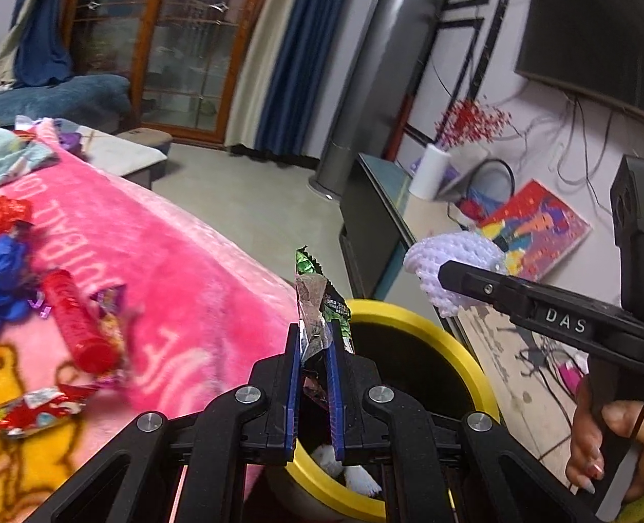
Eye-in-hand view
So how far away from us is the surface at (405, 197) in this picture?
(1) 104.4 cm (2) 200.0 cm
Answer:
1
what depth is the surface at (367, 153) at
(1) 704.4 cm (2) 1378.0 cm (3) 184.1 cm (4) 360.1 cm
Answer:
3
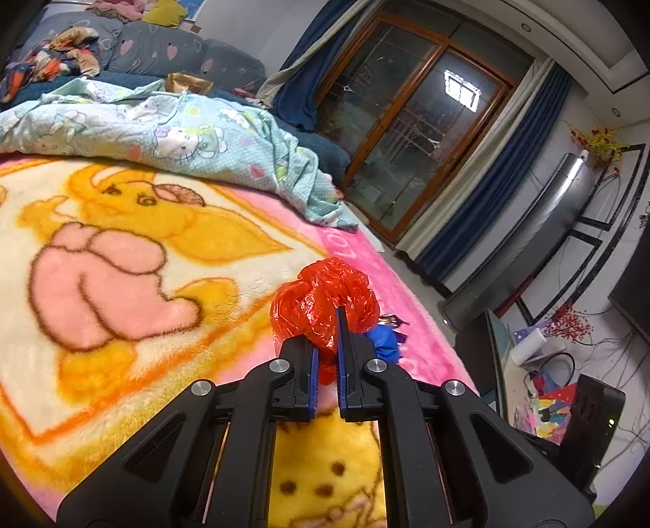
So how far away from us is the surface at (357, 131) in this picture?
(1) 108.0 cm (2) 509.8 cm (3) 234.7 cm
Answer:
3
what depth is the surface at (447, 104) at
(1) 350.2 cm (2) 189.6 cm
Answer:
2
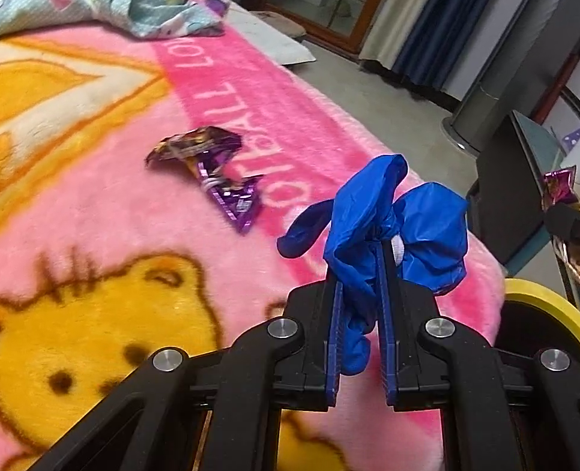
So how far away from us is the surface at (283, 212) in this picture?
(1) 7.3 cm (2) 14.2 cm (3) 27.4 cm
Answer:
3
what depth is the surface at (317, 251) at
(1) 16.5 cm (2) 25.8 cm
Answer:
2
